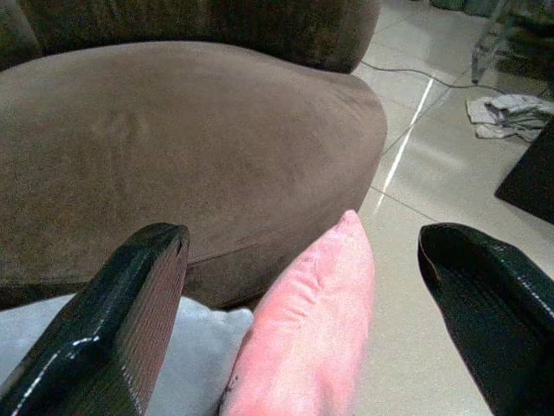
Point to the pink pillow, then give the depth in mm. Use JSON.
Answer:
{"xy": [312, 329], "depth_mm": 321}

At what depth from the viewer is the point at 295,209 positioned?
0.425 metres

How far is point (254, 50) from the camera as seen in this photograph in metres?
0.694

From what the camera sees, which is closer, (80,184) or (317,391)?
(317,391)

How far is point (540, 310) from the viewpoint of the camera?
62mm

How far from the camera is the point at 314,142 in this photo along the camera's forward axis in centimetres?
47.0

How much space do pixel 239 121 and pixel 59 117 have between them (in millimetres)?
216

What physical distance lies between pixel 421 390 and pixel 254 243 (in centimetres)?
46.0

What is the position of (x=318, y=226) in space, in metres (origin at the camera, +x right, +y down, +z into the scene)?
(0.056, 0.028, 0.472)

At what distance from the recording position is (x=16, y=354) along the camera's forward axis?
0.866 feet

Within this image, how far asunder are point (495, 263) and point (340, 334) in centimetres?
28.4

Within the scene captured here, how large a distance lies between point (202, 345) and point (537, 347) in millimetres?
255

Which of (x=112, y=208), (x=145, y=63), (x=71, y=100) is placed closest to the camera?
(x=112, y=208)

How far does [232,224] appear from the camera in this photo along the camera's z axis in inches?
15.27

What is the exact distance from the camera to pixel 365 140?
52.2 cm

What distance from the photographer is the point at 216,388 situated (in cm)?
29.0

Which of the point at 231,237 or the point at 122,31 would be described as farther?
the point at 122,31

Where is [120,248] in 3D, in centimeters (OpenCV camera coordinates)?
(-3.4, 0.9, 7.7)
